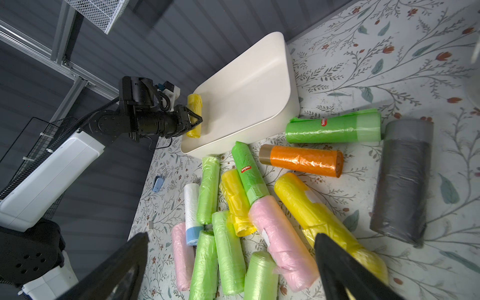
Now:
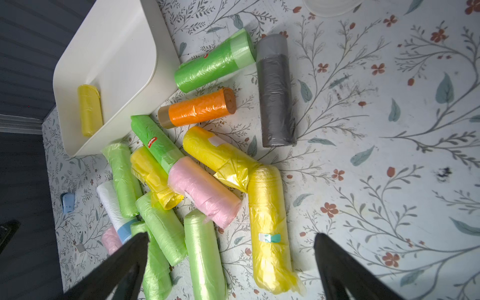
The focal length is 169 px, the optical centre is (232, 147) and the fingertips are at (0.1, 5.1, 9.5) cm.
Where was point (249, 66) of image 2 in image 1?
[372, 141]
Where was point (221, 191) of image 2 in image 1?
[301, 249]
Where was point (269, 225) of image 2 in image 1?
out of view
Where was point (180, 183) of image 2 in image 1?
[262, 219]
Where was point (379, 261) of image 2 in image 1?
out of view
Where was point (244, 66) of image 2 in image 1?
[366, 140]
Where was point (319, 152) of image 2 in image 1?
[458, 275]
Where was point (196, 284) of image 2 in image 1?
out of view
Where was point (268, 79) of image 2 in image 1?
[400, 162]
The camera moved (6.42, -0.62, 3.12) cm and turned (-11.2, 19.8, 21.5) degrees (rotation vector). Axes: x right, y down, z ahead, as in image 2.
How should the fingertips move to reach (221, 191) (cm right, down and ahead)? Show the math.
Match in image 1: (301, 249)
Lens distortion: small
With the camera's turn undone = (301, 249) rotated by (11.2, -19.8, -21.5) degrees = (259, 185)
Parallax in x = 259 - 221 = 38 px
Pixels from centre = 259 - 232 = 27 px
Depth = (focal length * move right - pixels from centre * move ahead) / parallax = (169 * 6.42 - 27 * 3.12) / 38 = (1084.98 - 84.24) / 38 = 1000.74 / 38 = 26.3 cm
Right of the camera ~ -1.8 cm
Down from the camera ~ 6.4 cm
Offset = (right, down, depth) - fingertips = (-1.8, 6.4, 26.3) - (0.1, 5.1, 9.5) = (-1.9, 1.3, 16.8) cm
If I closed now, would that point be between the fingertips? no
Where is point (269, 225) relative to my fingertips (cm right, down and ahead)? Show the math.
Match in image 1: out of view, so can't triangulate
Depth ~ 22.0 cm
Right of the camera ~ 4.9 cm
Down from the camera ~ 9.6 cm
Offset = (right, down, depth) - fingertips = (4.9, 9.6, 22.0) - (0.1, 5.1, 9.5) = (4.8, 4.5, 12.5) cm
If I closed now, would that point be between the fingertips? no
